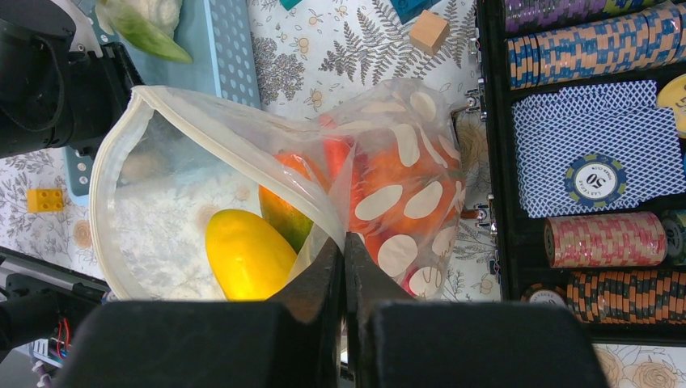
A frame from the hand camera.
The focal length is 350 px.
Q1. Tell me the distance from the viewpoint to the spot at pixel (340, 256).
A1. 0.120 m

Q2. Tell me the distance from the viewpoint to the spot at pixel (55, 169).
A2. 0.494 m

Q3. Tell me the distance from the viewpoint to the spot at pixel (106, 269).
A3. 0.206 m

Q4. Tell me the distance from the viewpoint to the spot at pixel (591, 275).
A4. 0.260 m

